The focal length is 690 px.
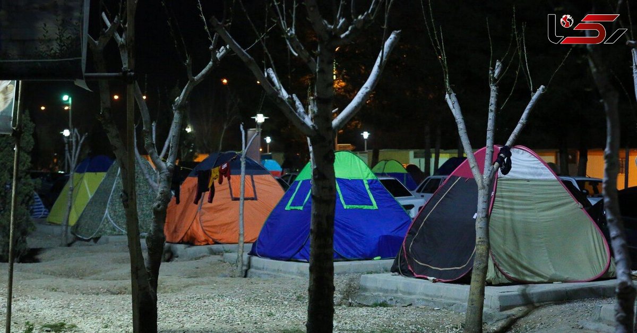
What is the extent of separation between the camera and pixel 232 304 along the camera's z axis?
9922 mm

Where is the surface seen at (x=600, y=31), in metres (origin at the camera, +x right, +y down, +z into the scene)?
(1.64, -0.78, 4.01)

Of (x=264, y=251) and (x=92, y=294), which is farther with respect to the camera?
(x=264, y=251)

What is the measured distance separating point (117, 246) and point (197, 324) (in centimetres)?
1100

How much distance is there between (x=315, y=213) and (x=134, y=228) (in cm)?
157

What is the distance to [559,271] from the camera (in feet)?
32.5

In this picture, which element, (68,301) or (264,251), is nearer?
(68,301)

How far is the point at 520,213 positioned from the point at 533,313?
205 centimetres

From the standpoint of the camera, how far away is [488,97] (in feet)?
88.7

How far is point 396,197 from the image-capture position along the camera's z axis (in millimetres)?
18188

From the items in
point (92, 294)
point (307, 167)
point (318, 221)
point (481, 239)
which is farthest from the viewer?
point (307, 167)

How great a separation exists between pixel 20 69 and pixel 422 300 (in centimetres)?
631

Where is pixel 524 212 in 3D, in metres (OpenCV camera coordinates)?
(3.02, 0.67, 10.12)

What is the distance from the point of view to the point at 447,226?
407 inches

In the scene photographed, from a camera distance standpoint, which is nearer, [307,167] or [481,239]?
[481,239]

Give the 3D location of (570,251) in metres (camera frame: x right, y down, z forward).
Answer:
(3.69, 1.24, 10.08)

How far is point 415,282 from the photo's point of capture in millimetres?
9992

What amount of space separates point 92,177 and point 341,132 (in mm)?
18610

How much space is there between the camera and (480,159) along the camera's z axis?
1020cm

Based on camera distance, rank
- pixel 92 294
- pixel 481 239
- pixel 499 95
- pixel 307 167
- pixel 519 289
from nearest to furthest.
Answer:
1. pixel 481 239
2. pixel 519 289
3. pixel 92 294
4. pixel 307 167
5. pixel 499 95

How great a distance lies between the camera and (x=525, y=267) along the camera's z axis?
9750mm

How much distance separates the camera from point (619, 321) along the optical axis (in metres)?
3.45

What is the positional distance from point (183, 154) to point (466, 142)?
34352 mm
